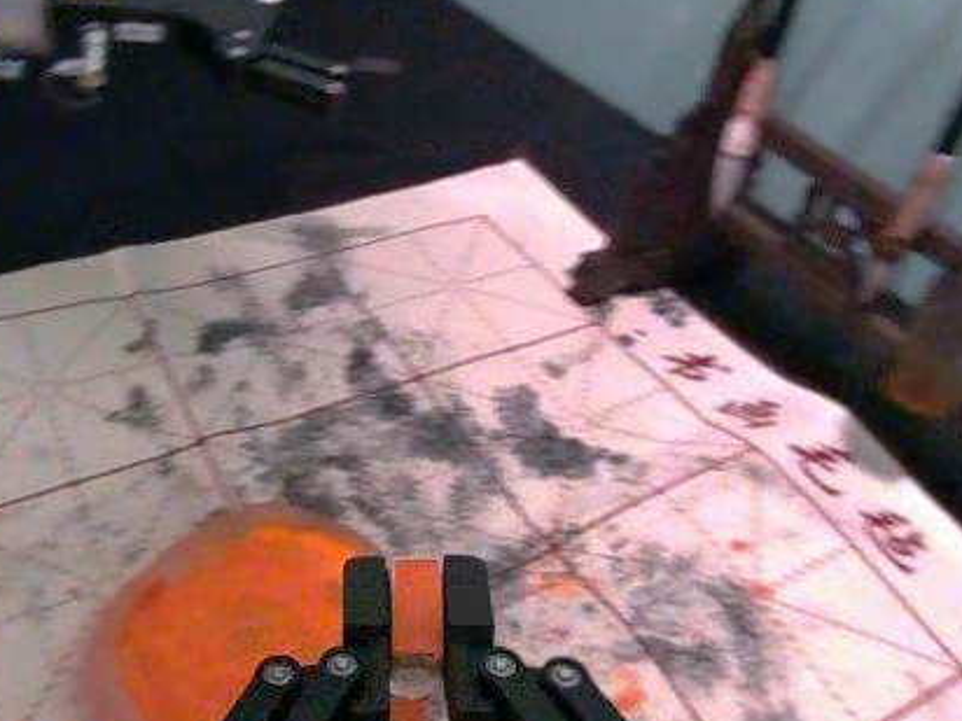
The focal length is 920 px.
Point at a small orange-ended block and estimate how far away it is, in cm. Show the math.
Location: (419, 582)
Edges: (417, 561), (417, 659)
Apparent size = 659 − 561 = 98 px
Physical size ≈ 1.6 cm
Depth = focal length × physical size ÷ apparent size = 920 × 1.6 ÷ 98 = 15.0 cm
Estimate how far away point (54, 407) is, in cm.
37.0
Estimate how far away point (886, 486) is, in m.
0.356
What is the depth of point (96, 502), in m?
0.335
